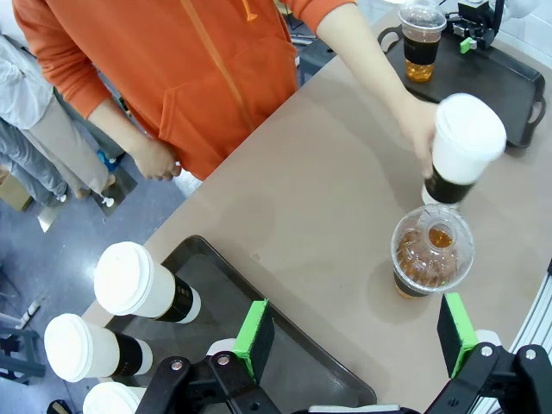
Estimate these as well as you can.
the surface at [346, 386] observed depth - 0.4 m
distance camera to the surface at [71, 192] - 2.0 m
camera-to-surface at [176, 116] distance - 0.5 m
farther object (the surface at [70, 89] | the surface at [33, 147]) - the surface at [33, 147]
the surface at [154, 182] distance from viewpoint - 1.8 m
